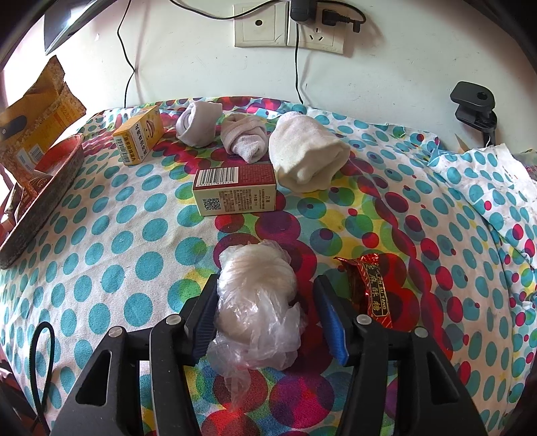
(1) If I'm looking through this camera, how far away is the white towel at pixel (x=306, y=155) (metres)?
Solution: 0.15
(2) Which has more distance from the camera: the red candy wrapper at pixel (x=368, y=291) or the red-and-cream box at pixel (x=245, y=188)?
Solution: red-and-cream box
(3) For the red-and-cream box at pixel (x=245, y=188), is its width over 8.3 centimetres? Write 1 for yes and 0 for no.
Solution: 0
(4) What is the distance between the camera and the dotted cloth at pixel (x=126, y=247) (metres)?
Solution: 0.14
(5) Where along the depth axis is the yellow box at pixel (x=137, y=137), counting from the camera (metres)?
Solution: 0.20
